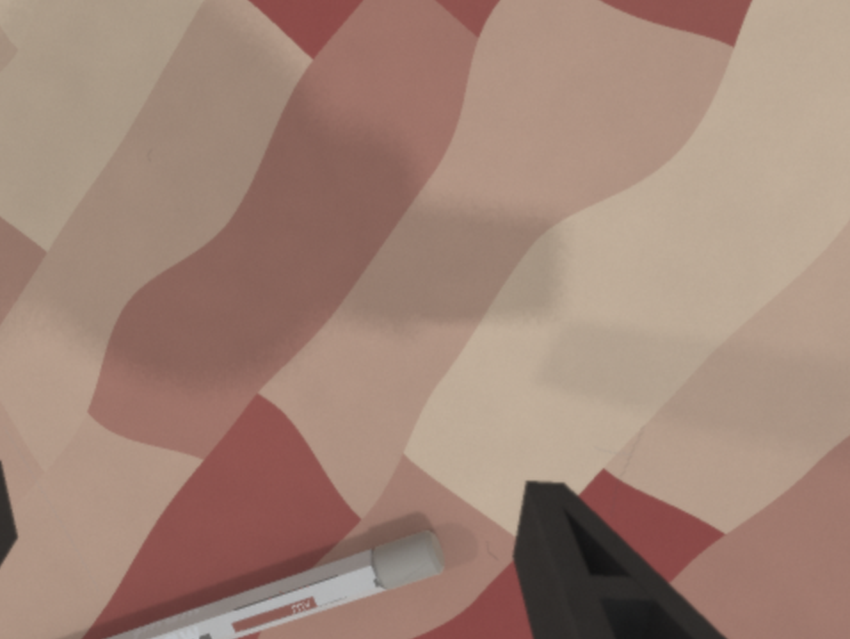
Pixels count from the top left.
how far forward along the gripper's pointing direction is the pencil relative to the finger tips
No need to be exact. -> roughly 44 millimeters
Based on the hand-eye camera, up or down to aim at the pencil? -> down
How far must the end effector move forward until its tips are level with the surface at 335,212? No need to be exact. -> roughly 78 millimeters
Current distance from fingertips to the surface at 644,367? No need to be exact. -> roughly 85 millimeters
